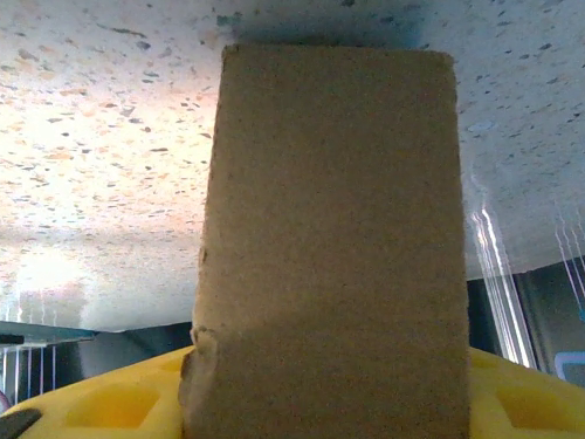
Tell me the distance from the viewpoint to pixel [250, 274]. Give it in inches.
2.7
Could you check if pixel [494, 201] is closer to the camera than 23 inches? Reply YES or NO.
YES
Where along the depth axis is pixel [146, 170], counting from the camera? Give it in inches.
5.3
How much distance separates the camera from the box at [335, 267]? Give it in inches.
2.7
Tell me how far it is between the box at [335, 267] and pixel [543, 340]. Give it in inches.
33.6
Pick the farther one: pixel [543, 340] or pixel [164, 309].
pixel [543, 340]
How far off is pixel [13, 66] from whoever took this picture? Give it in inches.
3.2
